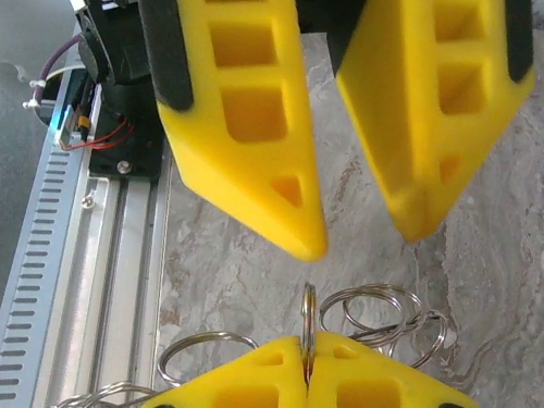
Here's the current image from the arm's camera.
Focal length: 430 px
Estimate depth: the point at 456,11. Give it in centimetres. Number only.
8.0

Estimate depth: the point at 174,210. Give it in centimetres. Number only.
44.8

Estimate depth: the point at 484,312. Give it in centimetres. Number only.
45.2

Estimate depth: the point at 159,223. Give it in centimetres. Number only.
43.9

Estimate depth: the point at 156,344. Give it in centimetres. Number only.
38.7

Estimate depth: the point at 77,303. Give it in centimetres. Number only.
39.3

